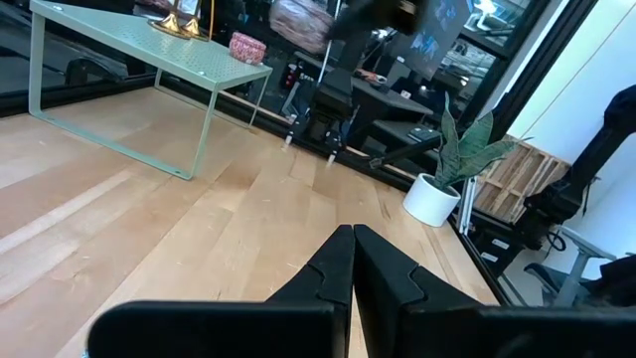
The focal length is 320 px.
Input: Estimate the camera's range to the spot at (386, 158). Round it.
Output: 31 in
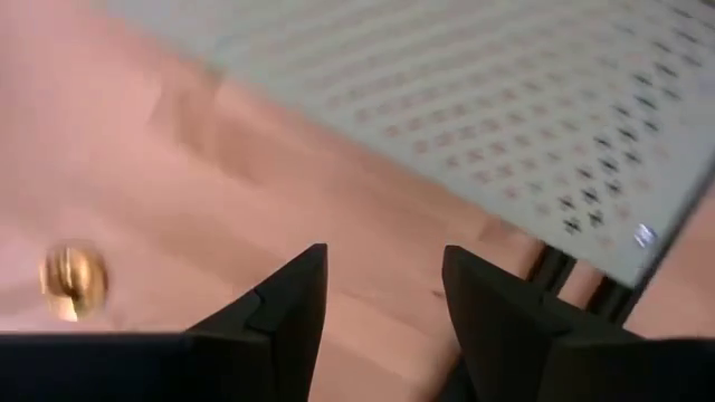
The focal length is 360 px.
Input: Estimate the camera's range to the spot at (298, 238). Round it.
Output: 13 in
